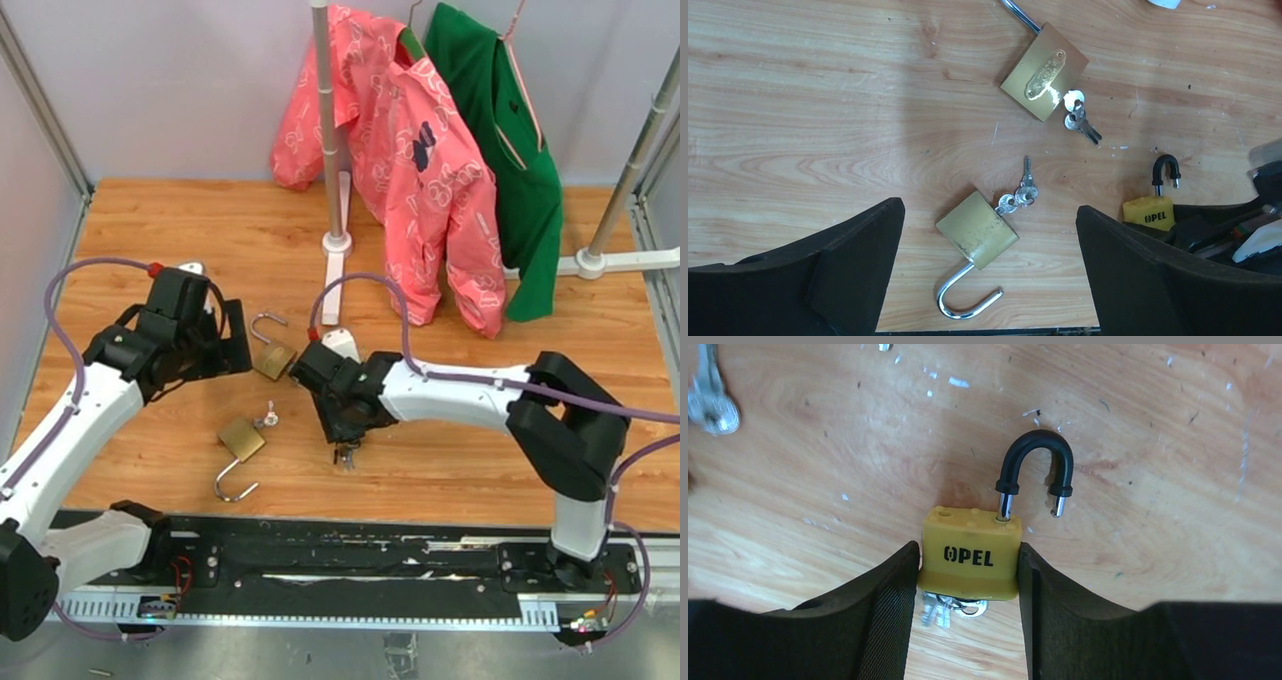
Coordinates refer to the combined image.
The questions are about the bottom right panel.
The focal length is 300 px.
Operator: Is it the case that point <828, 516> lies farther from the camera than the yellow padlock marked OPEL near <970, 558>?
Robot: Yes
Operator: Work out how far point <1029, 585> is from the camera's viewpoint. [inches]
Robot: Approximately 4.0 inches
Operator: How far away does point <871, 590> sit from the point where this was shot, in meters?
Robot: Approximately 0.086 meters
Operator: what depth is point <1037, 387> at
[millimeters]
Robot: Approximately 129 millimeters
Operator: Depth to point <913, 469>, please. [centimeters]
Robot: Approximately 14.4 centimeters
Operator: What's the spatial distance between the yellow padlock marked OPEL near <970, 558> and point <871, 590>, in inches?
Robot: Approximately 2.1 inches
